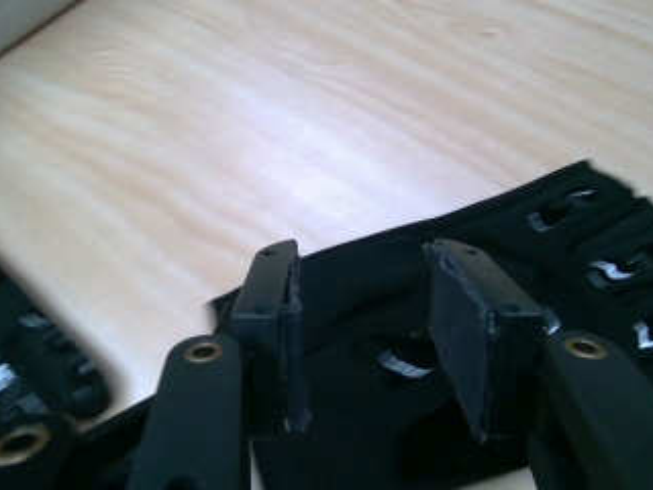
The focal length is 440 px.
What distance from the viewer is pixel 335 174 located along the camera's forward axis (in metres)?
0.218

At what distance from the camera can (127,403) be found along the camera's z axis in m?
0.179

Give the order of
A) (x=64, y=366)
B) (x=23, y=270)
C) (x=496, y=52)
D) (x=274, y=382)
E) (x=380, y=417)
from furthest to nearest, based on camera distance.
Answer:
(x=496, y=52)
(x=23, y=270)
(x=64, y=366)
(x=380, y=417)
(x=274, y=382)

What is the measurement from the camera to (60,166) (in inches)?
9.45

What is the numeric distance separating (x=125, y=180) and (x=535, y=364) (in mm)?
218

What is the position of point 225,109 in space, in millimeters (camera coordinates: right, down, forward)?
(-56, -75, 246)

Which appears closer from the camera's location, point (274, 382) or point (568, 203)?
point (274, 382)

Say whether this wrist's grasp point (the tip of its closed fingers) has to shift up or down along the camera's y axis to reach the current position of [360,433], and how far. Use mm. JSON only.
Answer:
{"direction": "down", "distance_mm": 57}

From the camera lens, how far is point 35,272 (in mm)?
211

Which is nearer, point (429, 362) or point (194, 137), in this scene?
point (429, 362)

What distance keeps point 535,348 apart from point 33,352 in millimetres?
187

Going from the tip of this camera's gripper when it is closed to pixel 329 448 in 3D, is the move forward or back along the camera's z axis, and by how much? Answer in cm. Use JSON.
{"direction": "forward", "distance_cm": 4.0}

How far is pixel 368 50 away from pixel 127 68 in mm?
146

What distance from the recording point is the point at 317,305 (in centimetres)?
17.8

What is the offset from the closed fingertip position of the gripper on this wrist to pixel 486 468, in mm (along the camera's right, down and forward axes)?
(45, 67, 36)

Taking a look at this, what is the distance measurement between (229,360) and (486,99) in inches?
8.31

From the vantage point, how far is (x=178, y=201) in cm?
22.1

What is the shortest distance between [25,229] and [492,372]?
237 millimetres

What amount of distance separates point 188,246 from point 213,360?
15.1 cm

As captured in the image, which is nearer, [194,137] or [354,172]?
[354,172]

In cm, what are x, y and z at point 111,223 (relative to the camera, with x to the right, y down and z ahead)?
(-10.7, -1.1, 21.9)

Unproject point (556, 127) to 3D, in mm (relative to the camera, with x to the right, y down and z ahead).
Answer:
(113, -58, 217)

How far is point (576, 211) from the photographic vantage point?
0.598 ft

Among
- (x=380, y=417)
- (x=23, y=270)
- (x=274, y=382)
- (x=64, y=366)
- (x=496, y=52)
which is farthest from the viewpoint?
(x=496, y=52)

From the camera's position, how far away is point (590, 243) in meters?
0.175

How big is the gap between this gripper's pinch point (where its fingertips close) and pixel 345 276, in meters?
0.071

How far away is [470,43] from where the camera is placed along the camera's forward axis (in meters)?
0.248
